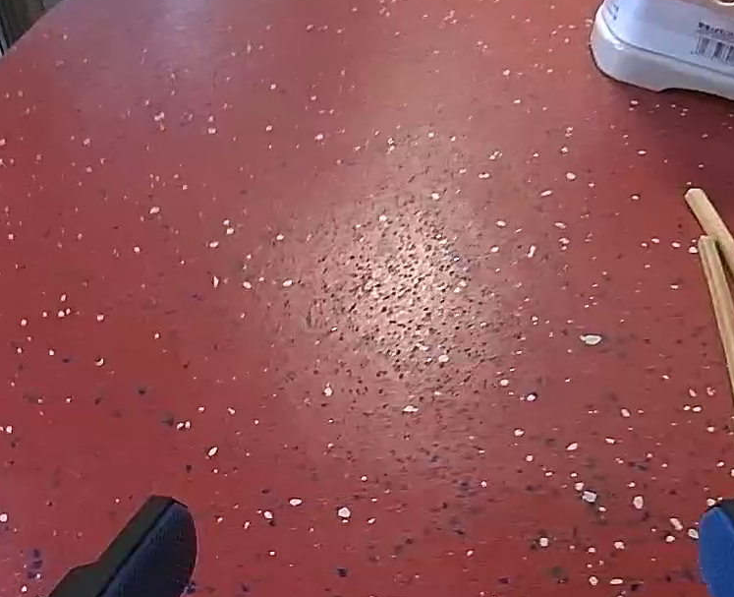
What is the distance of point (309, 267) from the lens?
0.21 meters

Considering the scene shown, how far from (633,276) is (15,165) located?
28.6 centimetres

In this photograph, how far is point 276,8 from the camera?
35.1cm

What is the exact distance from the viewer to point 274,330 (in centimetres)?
19.6

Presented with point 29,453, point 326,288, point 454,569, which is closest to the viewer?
point 454,569

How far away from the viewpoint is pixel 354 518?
0.516ft

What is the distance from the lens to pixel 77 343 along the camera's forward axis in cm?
19.5

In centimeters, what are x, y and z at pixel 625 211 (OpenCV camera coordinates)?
(10.5, -3.7, 23.1)

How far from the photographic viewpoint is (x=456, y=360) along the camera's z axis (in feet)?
0.62

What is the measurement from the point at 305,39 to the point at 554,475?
0.27 meters

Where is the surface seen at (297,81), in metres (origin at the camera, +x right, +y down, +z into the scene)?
(-0.037, -0.109, 0.292)

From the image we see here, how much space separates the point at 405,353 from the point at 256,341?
0.158ft

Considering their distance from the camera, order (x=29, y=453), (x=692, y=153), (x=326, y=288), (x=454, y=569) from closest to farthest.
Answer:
(x=454, y=569)
(x=29, y=453)
(x=326, y=288)
(x=692, y=153)

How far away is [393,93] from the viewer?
0.928ft

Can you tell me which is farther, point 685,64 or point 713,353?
point 685,64

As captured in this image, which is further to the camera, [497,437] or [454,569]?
[497,437]

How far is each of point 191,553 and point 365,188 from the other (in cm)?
16.6

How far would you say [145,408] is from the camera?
17.9cm

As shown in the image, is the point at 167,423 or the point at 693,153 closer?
the point at 167,423

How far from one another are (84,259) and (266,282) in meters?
0.08

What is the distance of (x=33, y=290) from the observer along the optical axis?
21.1 cm

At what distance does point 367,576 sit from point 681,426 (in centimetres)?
10.8

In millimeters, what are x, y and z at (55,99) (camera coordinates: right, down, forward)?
(-178, -111, 297)
